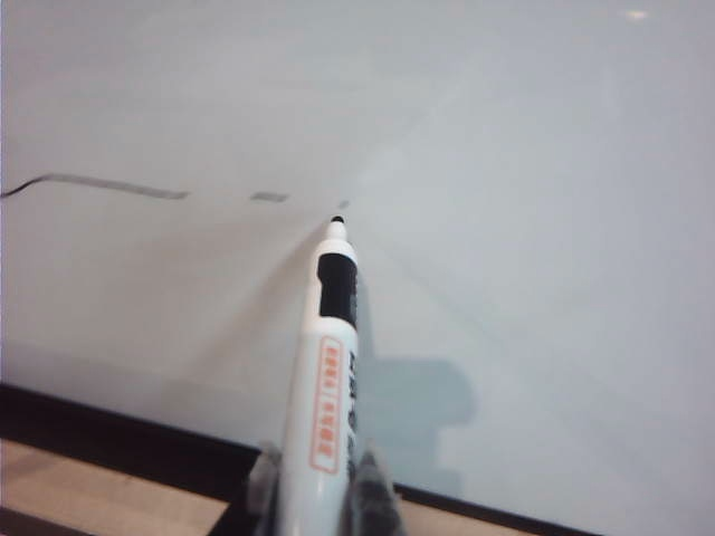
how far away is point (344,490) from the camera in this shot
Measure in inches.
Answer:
3.5 inches
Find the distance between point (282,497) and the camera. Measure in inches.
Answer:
3.4 inches
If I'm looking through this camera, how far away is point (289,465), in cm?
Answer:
9.2 centimetres
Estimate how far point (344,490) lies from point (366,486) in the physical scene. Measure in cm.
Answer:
0.6 centimetres
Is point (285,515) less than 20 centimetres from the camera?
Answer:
Yes
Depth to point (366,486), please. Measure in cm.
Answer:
8.6 centimetres
